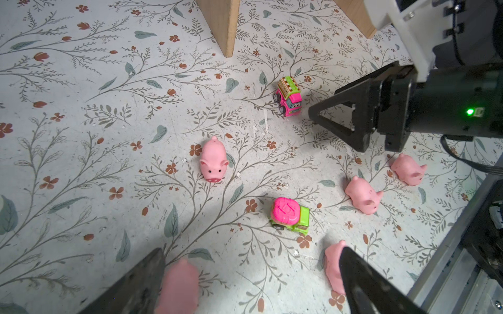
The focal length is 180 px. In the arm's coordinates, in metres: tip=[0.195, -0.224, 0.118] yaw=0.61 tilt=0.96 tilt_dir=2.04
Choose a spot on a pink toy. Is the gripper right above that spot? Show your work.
Pink toy: pixel (213, 157)
Spot straight below the gripper: (229, 257)
Offset right in the image ≈ -0.026 m
Offset up in the image ≈ 0.094 m
Image right, in the arm's axes = (cos(yaw), sin(yaw)) = (cos(0.61), sin(0.61)) = (0.820, 0.573)
Image up, in the arm's axes = (-sin(yaw), cos(yaw)) = (-0.573, 0.820)
Move = offset right × image right + offset up × image up = -0.026 × (0.820, 0.573) + 0.094 × (-0.573, 0.820) = (-0.075, 0.062) m
Target = tip + move = (0.195, -0.224) + (-0.075, 0.062) = (0.120, -0.162) m
Length of the move = √((-0.075)² + 0.062²) = 0.097 m
Lined up (within 0.02 m)? 0.097 ≥ 0.02, so no
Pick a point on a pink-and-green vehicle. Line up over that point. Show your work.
Pink-and-green vehicle: pixel (287, 96)
Spot straight below the gripper: (229, 257)
Offset right in the image ≈ 0.072 m
Offset up in the image ≈ 0.200 m
Image right, in the arm's axes = (cos(yaw), sin(yaw)) = (cos(0.61), sin(0.61)) = (0.820, 0.573)
Image up, in the arm's axes = (-sin(yaw), cos(yaw)) = (-0.573, 0.820)
Move = offset right × image right + offset up × image up = 0.072 × (0.820, 0.573) + 0.200 × (-0.573, 0.820) = (-0.056, 0.205) m
Target = tip + move = (0.195, -0.224) + (-0.056, 0.205) = (0.139, -0.019) m
Length of the move = √((-0.056)² + 0.205²) = 0.213 m
Lined up to begin with (within 0.02 m)? 0.213 ≥ 0.02, so no
